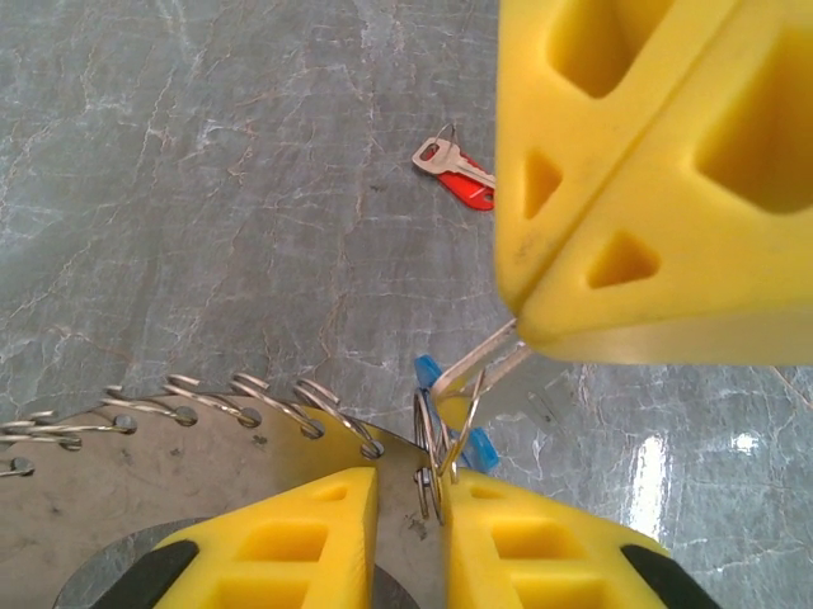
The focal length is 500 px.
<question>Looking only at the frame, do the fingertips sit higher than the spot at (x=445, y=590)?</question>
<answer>yes</answer>
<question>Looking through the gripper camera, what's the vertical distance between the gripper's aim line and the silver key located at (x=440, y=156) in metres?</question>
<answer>0.028 up</answer>
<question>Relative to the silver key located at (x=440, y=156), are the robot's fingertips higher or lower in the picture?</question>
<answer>lower</answer>
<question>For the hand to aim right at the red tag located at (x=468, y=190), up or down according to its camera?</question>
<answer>up</answer>
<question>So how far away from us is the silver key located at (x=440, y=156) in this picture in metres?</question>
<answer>0.262</answer>
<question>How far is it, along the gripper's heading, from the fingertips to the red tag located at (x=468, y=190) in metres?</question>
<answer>0.185</answer>
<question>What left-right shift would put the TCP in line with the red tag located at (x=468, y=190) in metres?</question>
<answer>0.030 right</answer>
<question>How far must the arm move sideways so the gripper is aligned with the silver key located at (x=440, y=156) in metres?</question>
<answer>0.017 right</answer>
